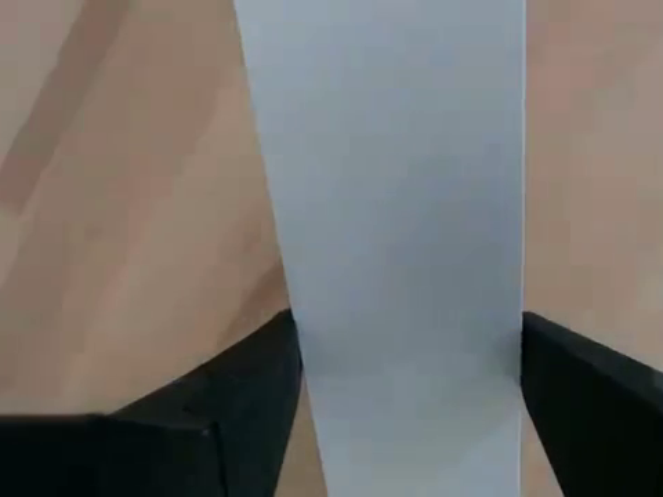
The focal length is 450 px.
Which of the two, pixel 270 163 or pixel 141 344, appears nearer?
pixel 270 163

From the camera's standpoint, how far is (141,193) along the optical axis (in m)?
0.17

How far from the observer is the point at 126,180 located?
6.74 inches

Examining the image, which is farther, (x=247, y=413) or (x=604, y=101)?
(x=604, y=101)

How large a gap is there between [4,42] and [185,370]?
138mm

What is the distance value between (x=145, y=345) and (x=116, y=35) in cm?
11.7

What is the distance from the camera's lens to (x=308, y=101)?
0.256ft

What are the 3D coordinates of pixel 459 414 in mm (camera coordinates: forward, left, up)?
(98, -29, -37)

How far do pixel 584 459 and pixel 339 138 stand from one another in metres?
0.07

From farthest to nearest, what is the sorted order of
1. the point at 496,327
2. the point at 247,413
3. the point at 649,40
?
the point at 649,40
the point at 496,327
the point at 247,413

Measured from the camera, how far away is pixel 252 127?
16.5 cm

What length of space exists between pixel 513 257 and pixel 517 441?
45 mm

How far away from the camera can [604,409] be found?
64mm

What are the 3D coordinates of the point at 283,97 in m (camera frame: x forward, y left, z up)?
(0.079, 0.008, 0.026)

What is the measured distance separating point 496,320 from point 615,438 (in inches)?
1.24

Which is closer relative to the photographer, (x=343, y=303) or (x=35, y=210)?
(x=343, y=303)

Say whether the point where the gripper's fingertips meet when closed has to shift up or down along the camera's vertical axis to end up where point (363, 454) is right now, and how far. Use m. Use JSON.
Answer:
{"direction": "down", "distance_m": 0.029}

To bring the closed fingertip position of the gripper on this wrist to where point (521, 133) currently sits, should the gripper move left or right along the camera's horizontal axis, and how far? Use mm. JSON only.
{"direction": "right", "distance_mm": 18}

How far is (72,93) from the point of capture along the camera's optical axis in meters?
0.17

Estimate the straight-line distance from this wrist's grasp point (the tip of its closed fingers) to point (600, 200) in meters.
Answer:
0.10

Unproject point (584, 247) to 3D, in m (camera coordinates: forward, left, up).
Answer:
(0.161, -0.094, 0.000)

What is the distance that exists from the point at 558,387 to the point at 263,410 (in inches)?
2.02

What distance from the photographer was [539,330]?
0.09 meters

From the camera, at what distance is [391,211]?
84 millimetres

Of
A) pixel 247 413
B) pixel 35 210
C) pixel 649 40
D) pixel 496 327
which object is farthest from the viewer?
pixel 35 210

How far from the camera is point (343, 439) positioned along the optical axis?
0.10 meters

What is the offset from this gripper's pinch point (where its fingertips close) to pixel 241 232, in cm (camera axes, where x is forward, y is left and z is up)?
(6.2, 4.9, 2.6)
